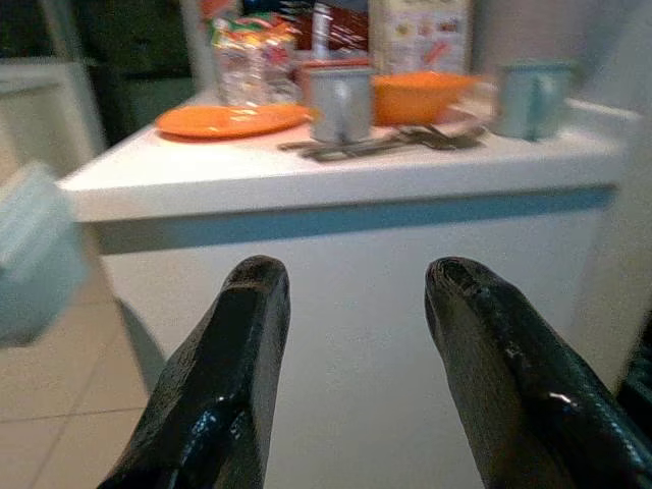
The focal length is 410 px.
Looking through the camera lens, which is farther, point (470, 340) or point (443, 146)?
point (443, 146)

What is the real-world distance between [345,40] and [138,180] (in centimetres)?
49.8

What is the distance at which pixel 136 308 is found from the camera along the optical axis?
442 millimetres

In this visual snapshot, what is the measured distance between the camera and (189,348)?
0.067 meters

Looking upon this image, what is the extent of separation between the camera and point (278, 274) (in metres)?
0.094

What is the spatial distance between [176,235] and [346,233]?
0.560 ft

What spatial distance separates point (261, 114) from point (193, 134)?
0.162m

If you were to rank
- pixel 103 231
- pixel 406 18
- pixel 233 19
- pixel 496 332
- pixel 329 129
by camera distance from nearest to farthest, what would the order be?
pixel 496 332, pixel 103 231, pixel 329 129, pixel 406 18, pixel 233 19

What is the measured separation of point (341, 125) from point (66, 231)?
303 mm

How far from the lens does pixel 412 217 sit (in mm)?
426

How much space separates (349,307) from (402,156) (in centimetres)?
17.6

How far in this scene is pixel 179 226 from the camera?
1.322 feet

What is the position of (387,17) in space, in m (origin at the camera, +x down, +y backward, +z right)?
(-0.347, -0.641, 0.097)

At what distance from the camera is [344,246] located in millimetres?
432

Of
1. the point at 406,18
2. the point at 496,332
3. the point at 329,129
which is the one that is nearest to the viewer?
the point at 496,332

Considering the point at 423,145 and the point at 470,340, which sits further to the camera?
the point at 423,145

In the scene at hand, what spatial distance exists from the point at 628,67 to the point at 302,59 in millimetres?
505

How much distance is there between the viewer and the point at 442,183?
40.4cm

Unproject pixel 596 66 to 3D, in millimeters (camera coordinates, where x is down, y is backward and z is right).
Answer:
(-188, -445, 295)

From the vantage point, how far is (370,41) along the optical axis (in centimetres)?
71.0

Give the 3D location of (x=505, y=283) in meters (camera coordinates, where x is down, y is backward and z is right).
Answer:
(0.009, -0.079, 0.035)

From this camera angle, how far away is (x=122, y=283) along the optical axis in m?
0.427

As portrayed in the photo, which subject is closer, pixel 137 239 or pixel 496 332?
pixel 496 332
